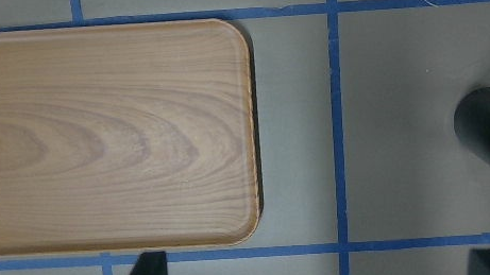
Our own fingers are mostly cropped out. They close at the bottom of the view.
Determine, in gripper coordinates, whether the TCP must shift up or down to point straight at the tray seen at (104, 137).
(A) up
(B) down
B
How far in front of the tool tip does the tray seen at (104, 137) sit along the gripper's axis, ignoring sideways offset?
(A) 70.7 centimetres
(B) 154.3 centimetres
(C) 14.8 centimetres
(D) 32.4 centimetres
D
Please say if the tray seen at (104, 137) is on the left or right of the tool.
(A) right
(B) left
B
